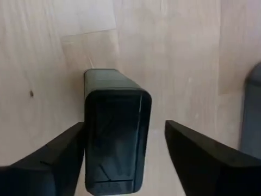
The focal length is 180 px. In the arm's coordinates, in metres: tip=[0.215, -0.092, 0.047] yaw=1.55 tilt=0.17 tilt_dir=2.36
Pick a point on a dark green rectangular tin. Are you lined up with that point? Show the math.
Dark green rectangular tin: at (117, 138)
Spot straight below the gripper: (123, 129)
Offset right in the picture ≈ -0.008 m
Offset up in the picture ≈ 0.006 m (as if seen from straight overhead; perspective puts the point's pixel below the landing spot)
Picture right, in the arm's axes = (cos(yaw), sin(yaw)) = (cos(1.55), sin(1.55)) = (0.021, 1.000)
Picture up, in the arm's axes = (-sin(yaw), cos(yaw)) = (-1.000, 0.021)
Move = offset right * picture right + offset up * picture up = -0.008 * (0.021, 1.000) + 0.006 * (-1.000, 0.021) = (-0.006, -0.008) m
Goal = tip + move = (0.215, -0.092) + (-0.006, -0.008) = (0.209, -0.100) m
Length of the move = sqrt((-0.006)^2 + (-0.008)^2) = 0.010 m
Lined up (within 0.02 m)? 0.010 < 0.02, so yes
